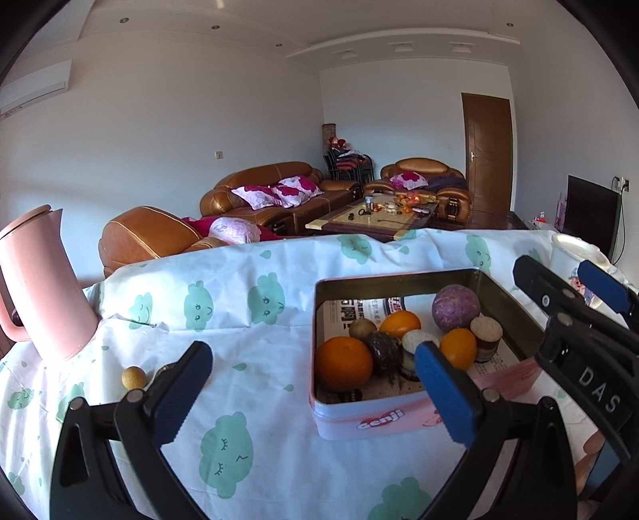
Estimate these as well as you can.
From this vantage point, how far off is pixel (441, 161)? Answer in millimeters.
3431 millimeters.
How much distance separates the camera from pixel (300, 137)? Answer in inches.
142.3 inches.
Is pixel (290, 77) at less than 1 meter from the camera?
No.
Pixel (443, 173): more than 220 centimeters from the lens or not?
Yes.
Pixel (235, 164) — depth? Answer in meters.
2.722 meters.
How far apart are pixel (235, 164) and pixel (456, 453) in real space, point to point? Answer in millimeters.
3179 millimeters.
